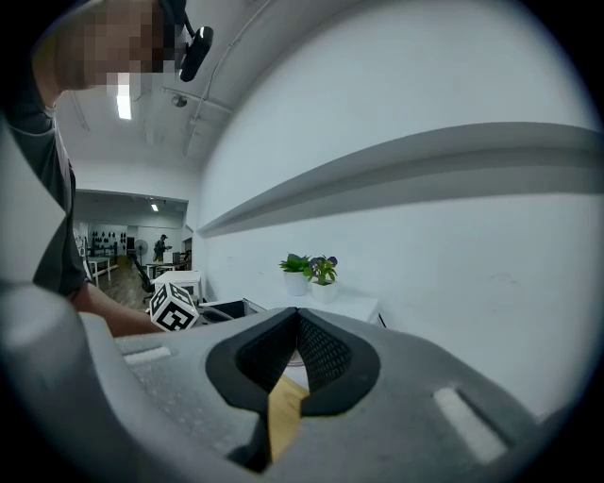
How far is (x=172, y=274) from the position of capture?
62.76 inches

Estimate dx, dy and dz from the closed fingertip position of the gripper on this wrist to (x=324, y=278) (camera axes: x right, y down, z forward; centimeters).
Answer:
(7.9, 7.4, 33.8)

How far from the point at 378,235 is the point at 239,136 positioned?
1.39m

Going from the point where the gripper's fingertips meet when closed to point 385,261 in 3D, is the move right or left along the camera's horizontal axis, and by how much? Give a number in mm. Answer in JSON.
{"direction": "right", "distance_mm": 310}

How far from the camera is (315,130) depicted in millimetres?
504

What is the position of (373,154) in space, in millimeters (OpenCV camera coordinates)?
(235, -278, 399)

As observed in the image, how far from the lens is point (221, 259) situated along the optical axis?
1623 mm

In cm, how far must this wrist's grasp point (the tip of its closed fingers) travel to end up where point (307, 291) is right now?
46.0

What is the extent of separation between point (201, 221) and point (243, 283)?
4.597 ft

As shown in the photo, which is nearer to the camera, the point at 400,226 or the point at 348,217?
the point at 400,226

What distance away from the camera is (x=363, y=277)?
0.52 meters

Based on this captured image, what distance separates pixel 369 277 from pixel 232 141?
163.6 cm

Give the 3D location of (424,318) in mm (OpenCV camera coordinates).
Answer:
(415, 269, 357)

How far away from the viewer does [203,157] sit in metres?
2.35

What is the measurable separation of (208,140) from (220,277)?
2.30 meters

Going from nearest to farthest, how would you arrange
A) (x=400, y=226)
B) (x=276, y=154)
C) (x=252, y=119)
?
1. (x=400, y=226)
2. (x=276, y=154)
3. (x=252, y=119)

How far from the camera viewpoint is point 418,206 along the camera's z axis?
0.40 meters

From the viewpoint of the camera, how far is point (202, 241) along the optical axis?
7.802ft

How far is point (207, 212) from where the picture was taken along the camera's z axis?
1638mm

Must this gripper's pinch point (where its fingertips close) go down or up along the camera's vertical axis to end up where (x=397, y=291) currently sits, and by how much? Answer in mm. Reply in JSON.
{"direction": "down", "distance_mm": 130}

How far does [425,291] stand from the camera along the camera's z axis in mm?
368

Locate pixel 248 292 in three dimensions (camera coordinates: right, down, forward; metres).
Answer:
(-0.450, 0.460, 1.133)

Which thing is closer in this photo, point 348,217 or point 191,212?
point 348,217

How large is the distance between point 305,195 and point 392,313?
0.66 meters

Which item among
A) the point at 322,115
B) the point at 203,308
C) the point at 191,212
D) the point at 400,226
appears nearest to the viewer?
the point at 203,308

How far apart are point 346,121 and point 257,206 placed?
76.8 cm

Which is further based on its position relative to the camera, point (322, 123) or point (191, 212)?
point (191, 212)
